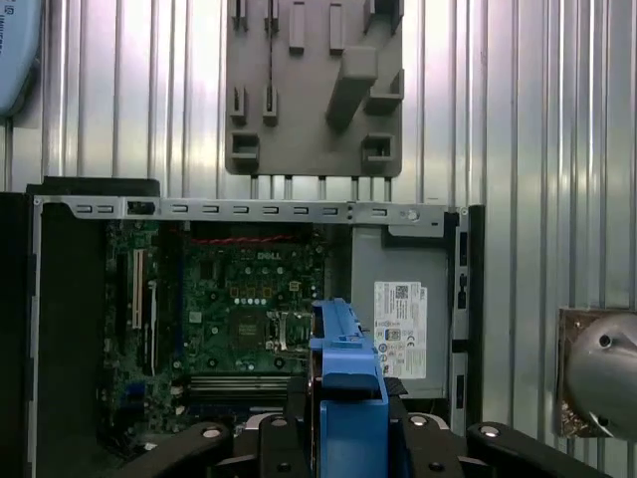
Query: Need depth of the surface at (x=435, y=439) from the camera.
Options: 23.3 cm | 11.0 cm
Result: 11.0 cm
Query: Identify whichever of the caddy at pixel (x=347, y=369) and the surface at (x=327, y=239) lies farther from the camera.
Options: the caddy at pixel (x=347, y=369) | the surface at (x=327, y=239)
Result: the surface at (x=327, y=239)
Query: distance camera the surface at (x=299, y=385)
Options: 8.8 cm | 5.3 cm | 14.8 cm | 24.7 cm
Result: 14.8 cm
